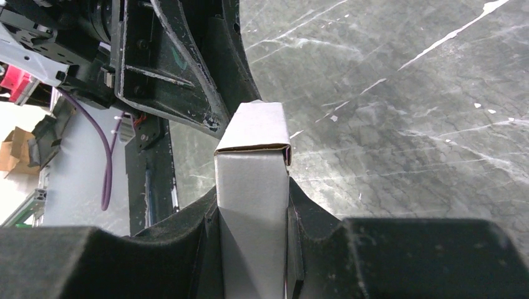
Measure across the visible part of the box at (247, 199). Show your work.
True size: about 2.5 cm
Edges: (217, 199), (287, 199)
Size in pixels = 287 - 217 = 70 px
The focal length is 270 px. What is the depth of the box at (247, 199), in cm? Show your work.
Depth = focal length * true size / size in pixels = 270 * 2.5 / 70 = 9.6 cm
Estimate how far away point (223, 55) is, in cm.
19.2
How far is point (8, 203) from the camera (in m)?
2.117
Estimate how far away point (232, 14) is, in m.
0.200
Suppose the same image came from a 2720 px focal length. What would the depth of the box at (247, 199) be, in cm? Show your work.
Depth = focal length * true size / size in pixels = 2720 * 2.5 / 70 = 97.1 cm
